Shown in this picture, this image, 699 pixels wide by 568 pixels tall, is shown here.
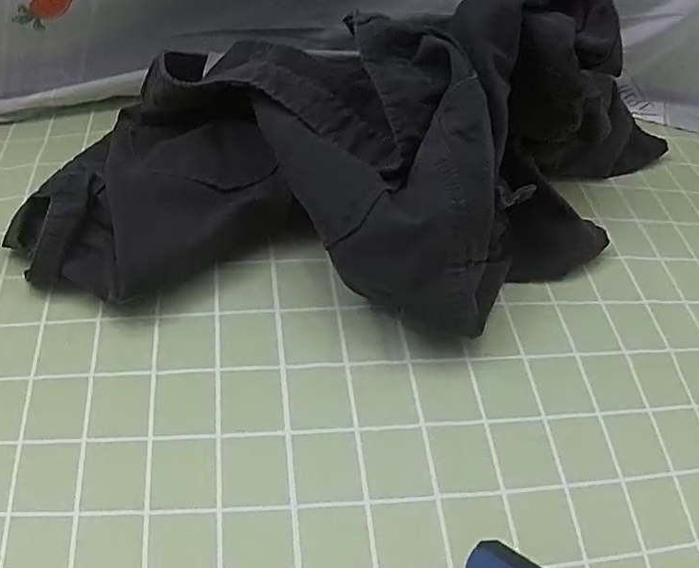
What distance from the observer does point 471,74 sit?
454 millimetres

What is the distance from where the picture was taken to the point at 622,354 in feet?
1.548

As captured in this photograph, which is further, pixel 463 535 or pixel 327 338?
pixel 327 338

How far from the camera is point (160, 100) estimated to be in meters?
0.531

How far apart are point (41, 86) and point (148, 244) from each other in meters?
0.276

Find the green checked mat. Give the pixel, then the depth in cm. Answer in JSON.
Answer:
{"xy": [233, 449], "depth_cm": 39.1}

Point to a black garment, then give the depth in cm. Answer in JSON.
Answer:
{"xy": [328, 155], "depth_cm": 45.4}

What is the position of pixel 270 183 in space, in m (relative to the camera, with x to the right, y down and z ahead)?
(-0.056, -0.072, 0.502)

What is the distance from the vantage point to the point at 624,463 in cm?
40.6

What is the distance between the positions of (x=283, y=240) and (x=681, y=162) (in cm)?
43.2

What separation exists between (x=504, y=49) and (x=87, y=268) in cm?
32.9

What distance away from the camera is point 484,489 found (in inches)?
15.25

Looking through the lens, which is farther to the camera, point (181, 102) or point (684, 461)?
point (181, 102)

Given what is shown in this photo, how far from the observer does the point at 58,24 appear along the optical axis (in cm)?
56.6

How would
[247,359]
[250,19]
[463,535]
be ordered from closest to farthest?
[463,535] → [247,359] → [250,19]

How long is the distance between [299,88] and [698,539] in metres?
0.397

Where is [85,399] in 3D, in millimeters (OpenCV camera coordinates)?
(-161, 69, 404)

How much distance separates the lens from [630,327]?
0.491 meters

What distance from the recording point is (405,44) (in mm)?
473
